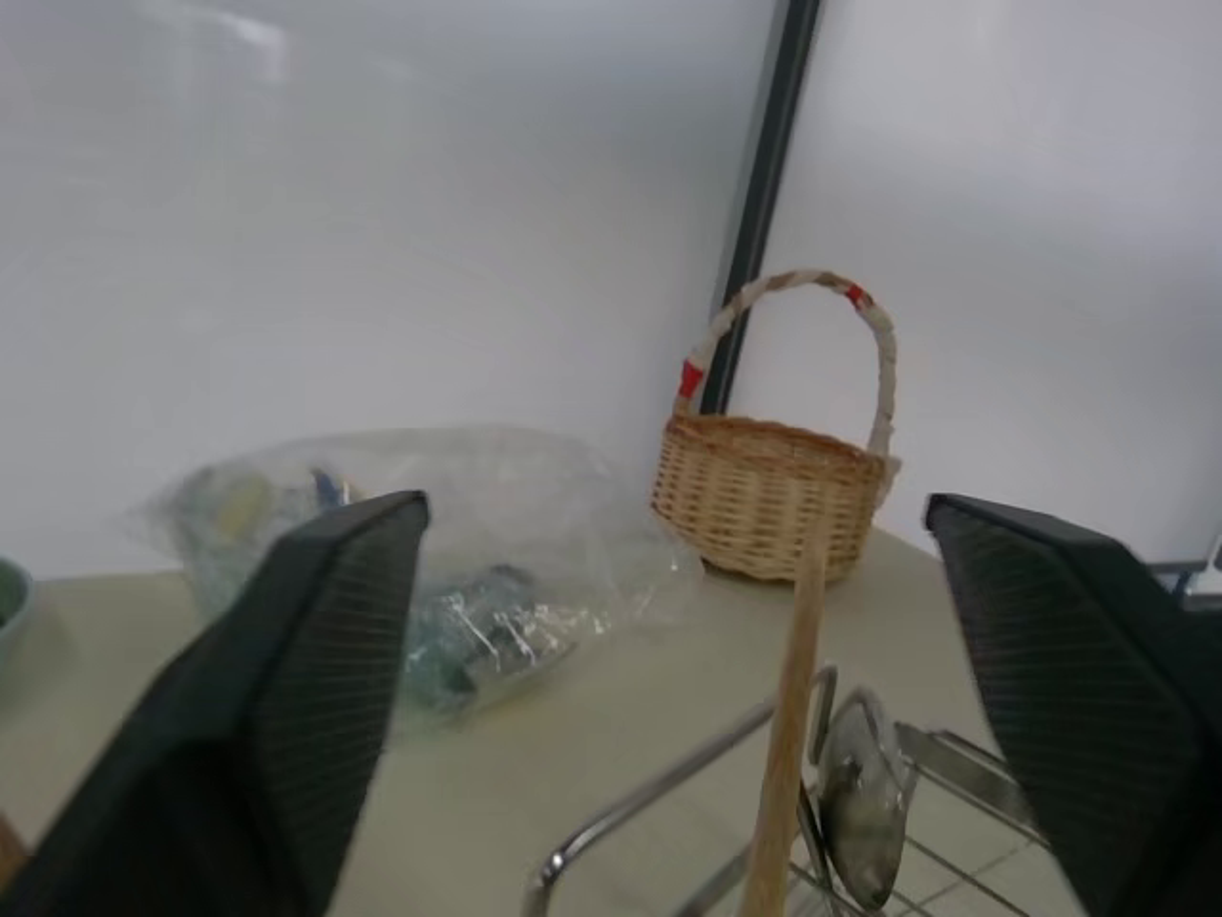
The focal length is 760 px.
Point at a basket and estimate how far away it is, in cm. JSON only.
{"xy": [739, 488], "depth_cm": 60.8}
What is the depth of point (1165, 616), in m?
0.066
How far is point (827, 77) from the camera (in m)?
0.833
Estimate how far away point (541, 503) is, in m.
0.471
